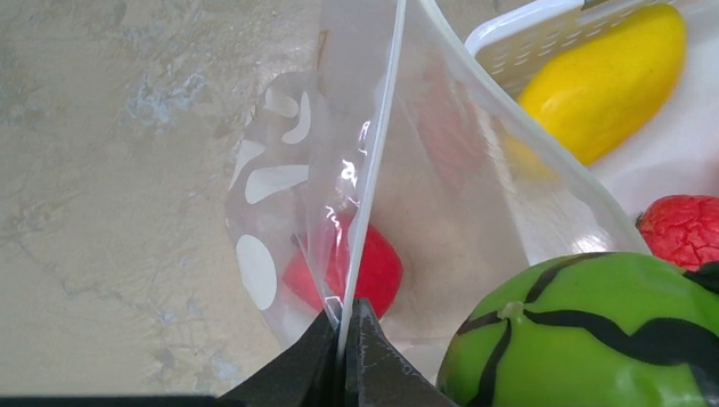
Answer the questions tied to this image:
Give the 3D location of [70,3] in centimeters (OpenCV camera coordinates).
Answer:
(-22.1, -15.3, 38.6)

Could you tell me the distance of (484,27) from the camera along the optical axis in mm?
244

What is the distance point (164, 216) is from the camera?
37.9 cm

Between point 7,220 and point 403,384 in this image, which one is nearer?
point 403,384

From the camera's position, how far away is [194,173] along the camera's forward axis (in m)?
0.372

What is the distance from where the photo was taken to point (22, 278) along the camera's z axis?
411 millimetres

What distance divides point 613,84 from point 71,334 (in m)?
0.435

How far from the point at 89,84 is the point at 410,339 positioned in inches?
12.26

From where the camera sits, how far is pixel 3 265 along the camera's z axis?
41.3 centimetres

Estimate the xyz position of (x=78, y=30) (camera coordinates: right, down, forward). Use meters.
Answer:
(-0.216, -0.133, 0.386)

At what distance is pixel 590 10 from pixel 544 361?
0.217m

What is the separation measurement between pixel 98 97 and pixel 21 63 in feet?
0.243

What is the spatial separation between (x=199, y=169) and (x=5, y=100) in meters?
0.178

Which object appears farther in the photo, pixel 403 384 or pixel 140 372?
pixel 140 372

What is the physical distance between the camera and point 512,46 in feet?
0.826

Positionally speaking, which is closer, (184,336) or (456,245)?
(456,245)

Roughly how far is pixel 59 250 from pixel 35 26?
6.94 inches

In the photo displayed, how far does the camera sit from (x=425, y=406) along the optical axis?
0.235 ft

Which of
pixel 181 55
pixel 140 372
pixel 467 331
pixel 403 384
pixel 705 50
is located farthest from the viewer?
pixel 140 372

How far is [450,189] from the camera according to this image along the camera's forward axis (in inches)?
12.43

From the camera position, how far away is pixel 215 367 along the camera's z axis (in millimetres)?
378

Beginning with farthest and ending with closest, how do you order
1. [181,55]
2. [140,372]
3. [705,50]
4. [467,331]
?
[140,372] > [181,55] > [705,50] > [467,331]

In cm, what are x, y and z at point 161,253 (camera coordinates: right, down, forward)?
(-15.3, 3.9, 38.2)
